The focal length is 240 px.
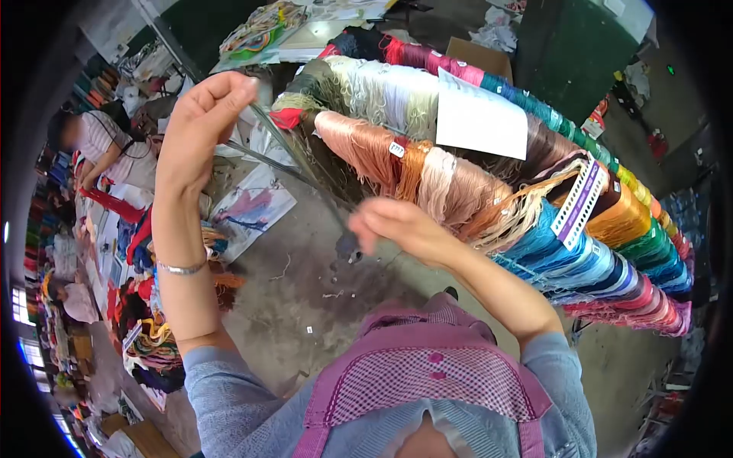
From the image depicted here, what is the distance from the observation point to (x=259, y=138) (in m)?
1.666

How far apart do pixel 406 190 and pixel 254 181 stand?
137.1 centimetres

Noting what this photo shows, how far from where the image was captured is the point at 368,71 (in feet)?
1.540

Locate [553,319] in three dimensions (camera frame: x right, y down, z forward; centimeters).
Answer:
(28.5, 13.3, 25.0)

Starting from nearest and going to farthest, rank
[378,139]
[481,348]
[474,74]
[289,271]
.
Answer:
1. [481,348]
2. [378,139]
3. [474,74]
4. [289,271]

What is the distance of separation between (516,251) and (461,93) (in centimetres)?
41.7

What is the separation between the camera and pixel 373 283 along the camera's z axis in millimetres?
1344

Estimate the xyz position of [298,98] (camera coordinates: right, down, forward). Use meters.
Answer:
(-0.149, -0.308, 0.476)

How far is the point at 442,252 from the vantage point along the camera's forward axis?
10.85 inches

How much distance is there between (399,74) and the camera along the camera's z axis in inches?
17.94

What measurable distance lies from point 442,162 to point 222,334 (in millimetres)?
490

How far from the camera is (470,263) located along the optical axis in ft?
0.898

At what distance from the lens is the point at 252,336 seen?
1302mm

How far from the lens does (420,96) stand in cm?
46.5

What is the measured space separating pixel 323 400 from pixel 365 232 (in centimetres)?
21.2

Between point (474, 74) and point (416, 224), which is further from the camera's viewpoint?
point (474, 74)

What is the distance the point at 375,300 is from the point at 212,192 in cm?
158.2

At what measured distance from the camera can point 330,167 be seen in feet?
2.106

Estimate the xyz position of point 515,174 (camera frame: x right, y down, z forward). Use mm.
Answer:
(402, -148, 518)

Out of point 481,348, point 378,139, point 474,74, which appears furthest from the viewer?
point 474,74

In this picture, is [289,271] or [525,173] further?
[289,271]

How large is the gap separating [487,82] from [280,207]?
1378 millimetres

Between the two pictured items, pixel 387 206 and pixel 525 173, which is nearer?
pixel 387 206
